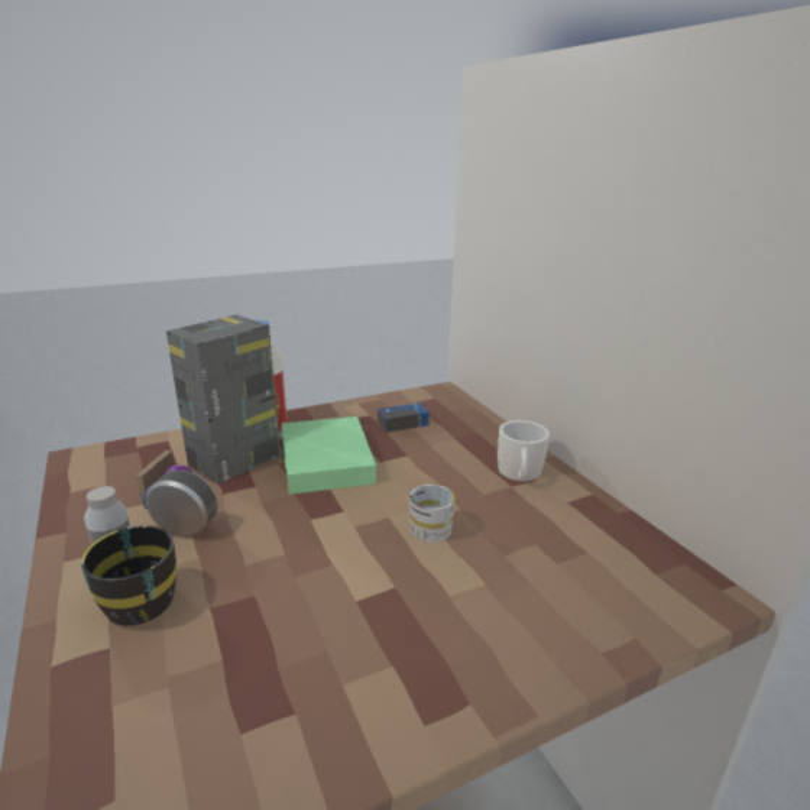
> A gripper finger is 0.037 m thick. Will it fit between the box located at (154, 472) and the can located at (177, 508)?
yes
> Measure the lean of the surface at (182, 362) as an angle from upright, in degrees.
0
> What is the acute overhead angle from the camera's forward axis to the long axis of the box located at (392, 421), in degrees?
69
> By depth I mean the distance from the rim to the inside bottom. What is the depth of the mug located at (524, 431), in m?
0.065
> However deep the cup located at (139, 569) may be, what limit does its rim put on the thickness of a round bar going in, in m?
0.085
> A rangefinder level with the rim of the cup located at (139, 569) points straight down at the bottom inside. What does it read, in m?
0.063
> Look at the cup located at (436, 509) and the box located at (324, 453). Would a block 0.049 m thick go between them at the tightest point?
yes
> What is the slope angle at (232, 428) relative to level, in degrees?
90
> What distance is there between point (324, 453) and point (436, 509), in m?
0.235
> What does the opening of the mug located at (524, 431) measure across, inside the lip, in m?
0.066
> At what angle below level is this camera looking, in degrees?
25
